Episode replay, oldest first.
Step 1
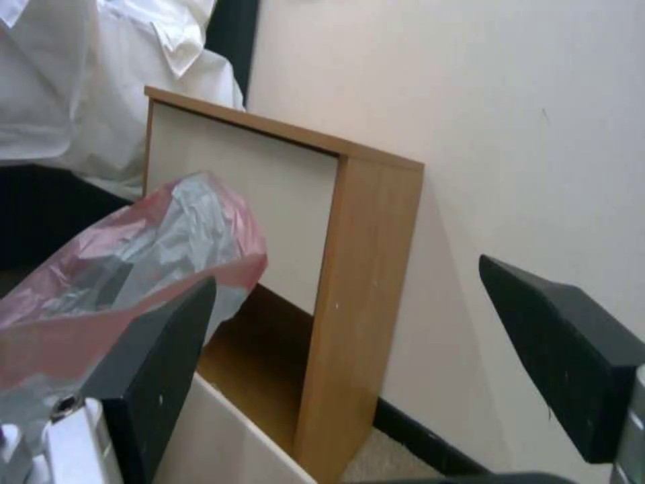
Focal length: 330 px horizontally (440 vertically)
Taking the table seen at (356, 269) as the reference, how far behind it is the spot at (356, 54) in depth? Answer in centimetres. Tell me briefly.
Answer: It's 24.3 centimeters farther away.
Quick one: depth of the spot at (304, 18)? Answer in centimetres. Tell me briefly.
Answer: It's roughly 75.7 centimeters from the lens.
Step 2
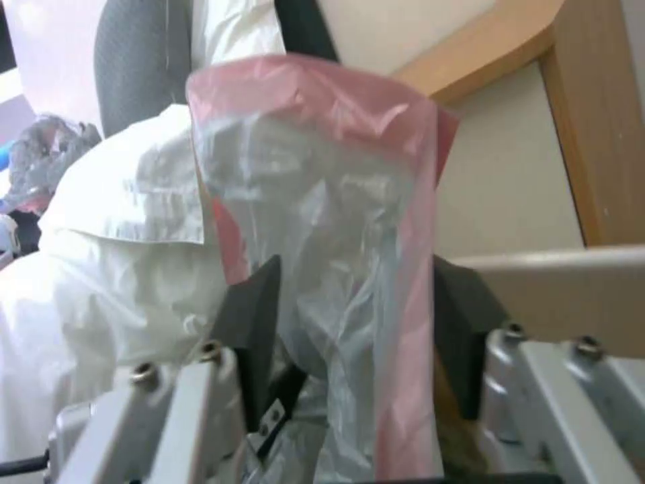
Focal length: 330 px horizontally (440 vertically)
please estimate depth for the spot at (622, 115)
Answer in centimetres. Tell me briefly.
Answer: Approximately 41.4 centimeters.
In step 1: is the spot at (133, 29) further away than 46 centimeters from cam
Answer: yes
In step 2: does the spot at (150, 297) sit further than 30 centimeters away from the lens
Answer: yes
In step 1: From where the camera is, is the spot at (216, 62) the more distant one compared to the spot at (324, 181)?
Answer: yes
